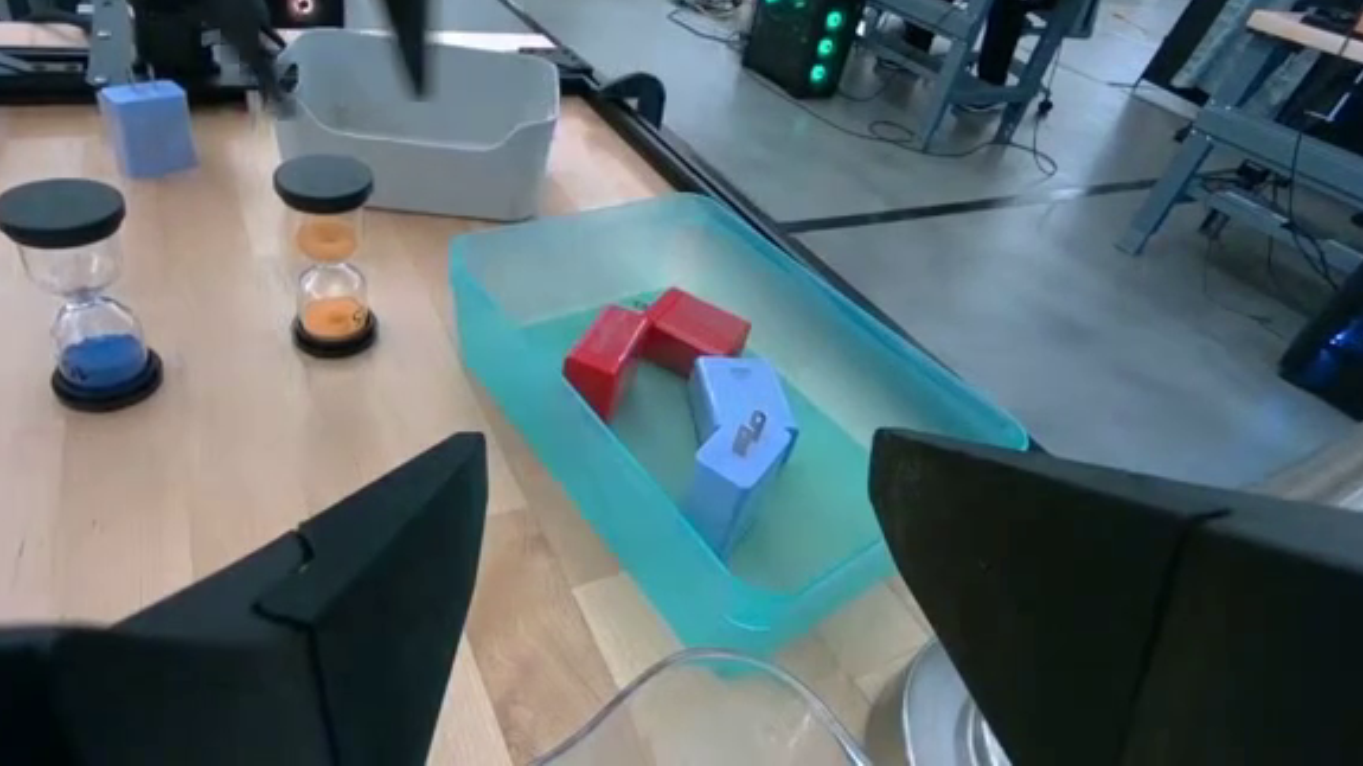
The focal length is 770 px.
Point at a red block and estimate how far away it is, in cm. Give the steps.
Location: (605, 354)
Opposite edges: (578, 341), (632, 371)
Apparent size = sqrt((632 - 578)^2 + (371 - 341)^2) = 62 px
Actual size: about 3.1 cm
Depth = focal length * actual size / apparent size = 770 * 3.1 / 62 = 38.5 cm
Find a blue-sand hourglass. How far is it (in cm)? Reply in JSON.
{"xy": [58, 216], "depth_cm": 31.2}
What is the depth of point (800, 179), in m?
2.809
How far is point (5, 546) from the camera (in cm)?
30.1
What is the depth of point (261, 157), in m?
0.582
